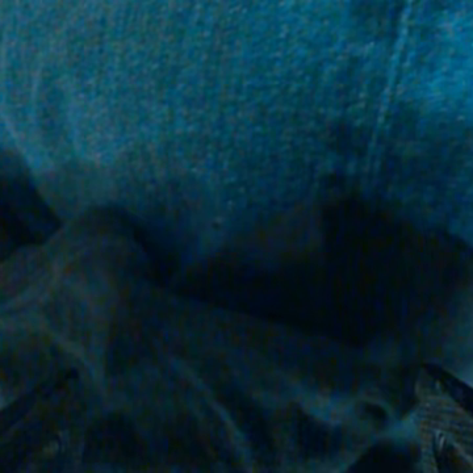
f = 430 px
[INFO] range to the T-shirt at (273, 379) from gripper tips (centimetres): 1.3
